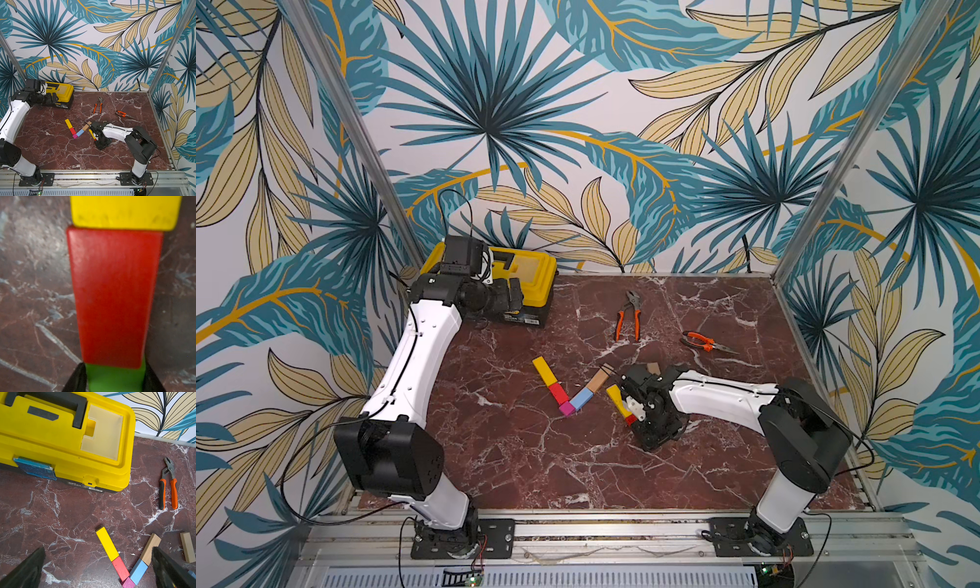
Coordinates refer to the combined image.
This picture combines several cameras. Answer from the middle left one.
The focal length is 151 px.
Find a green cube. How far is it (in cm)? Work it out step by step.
Location: (115, 385)
Edges: (88, 386), (143, 379)
Apparent size = √((143 - 88)² + (386 - 379)²) = 55 px
Actual size ≈ 3.2 cm
Distance = focal length × actual size / apparent size = 151 × 3.2 / 55 = 8.8 cm
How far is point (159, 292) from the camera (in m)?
0.070
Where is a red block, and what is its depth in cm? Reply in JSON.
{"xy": [112, 296], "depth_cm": 5.4}
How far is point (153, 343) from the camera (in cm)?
8.5
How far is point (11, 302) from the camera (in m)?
0.080
